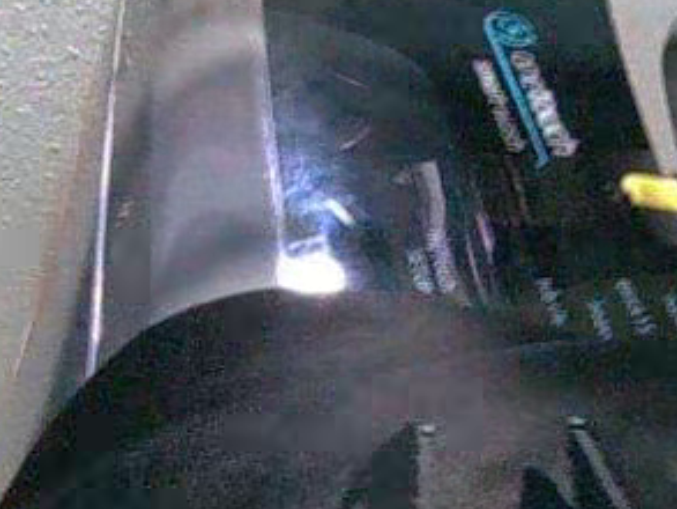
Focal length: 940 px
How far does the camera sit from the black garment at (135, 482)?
The black garment at (135, 482) sits 12 centimetres from the camera.

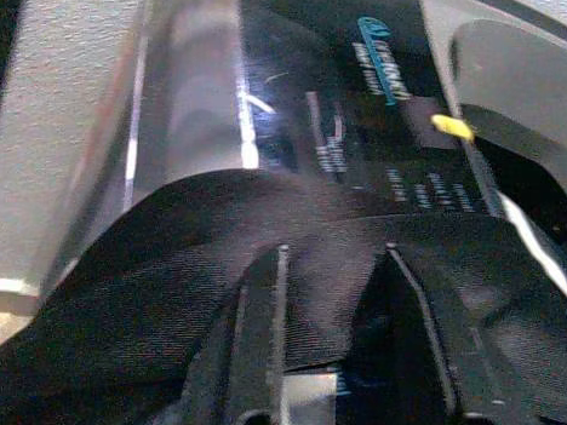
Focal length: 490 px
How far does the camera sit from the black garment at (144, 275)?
The black garment at (144, 275) sits 11 centimetres from the camera.

